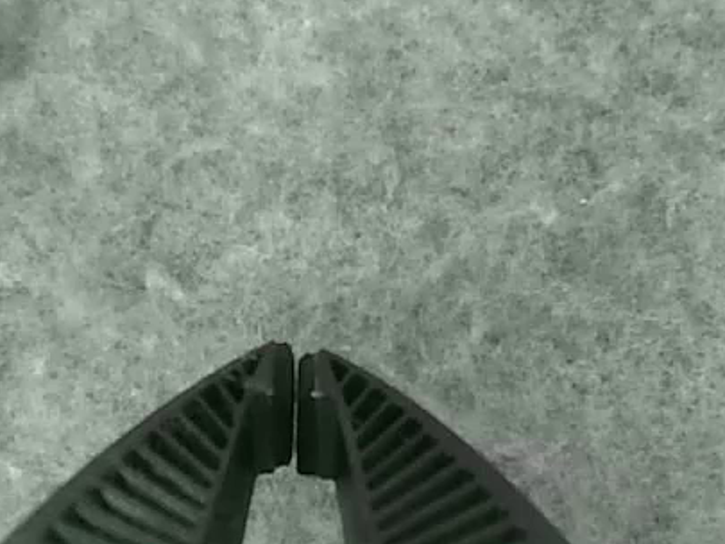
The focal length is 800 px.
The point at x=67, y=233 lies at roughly 13.4 cm from the camera.
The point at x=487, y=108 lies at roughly 14.0 cm from the camera.
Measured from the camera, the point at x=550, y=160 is 13.9 cm away.
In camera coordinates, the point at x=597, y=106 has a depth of 14.1 cm.
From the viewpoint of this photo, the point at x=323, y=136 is 13.7 cm away.
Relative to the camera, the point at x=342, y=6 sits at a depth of 13.9 cm.
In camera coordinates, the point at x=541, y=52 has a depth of 14.1 cm.
